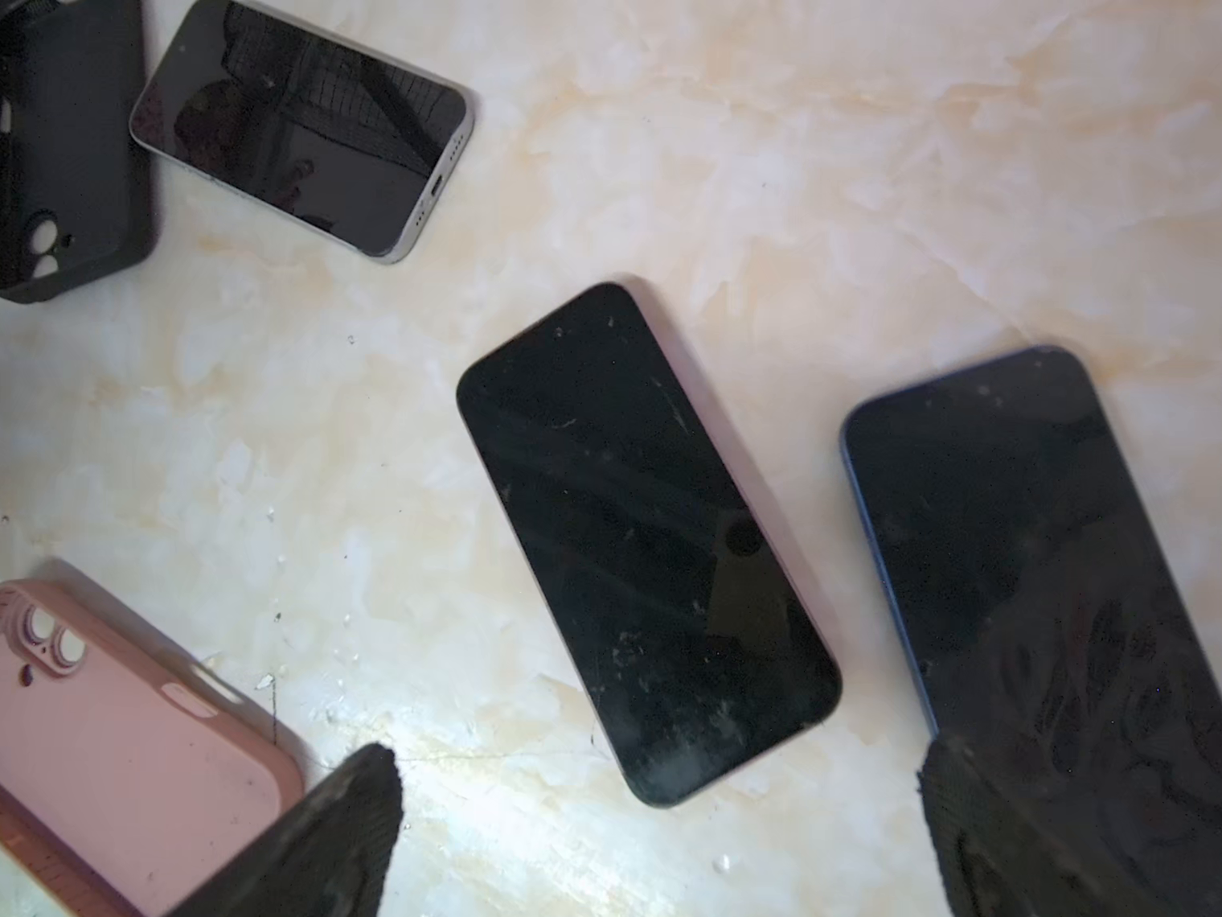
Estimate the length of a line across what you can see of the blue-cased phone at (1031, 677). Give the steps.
True span ≈ 7.1 cm
Opposite edges: (930, 719), (1188, 614)
Span in pixels = sqrt((1188 - 930)^2 + (719 - 614)^2) = 279 px
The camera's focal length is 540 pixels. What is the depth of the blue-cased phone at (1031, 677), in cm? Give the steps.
Distance from the camera = focal length * true span / span in pixels = 540 * 7.1 / 279 = 13.7 cm
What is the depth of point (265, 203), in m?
0.219
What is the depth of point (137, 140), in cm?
23.4
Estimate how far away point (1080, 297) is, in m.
0.168
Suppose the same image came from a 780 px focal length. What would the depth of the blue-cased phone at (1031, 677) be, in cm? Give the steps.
Distance from the camera = focal length * true span / span in pixels = 780 * 7.1 / 279 = 19.8 cm
